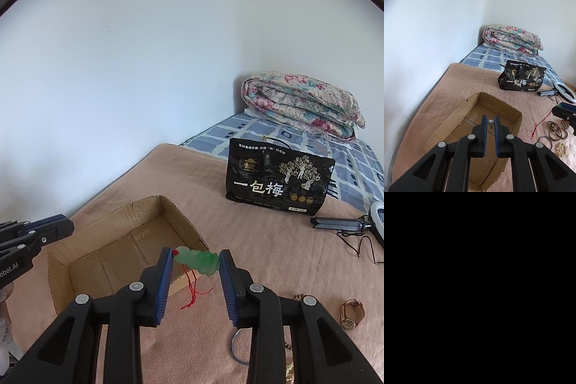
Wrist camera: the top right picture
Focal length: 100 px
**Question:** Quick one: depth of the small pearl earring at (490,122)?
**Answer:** 0.128 meters

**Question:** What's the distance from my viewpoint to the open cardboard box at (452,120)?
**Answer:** 0.253 meters

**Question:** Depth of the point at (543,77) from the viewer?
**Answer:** 0.422 meters

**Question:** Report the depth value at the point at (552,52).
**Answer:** 1.191 meters

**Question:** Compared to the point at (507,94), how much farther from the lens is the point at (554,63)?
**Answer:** 0.879 meters

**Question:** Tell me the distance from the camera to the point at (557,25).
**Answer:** 0.834 meters

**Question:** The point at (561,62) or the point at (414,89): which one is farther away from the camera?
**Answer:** The point at (561,62)

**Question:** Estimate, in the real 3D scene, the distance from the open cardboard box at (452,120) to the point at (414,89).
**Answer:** 0.189 meters

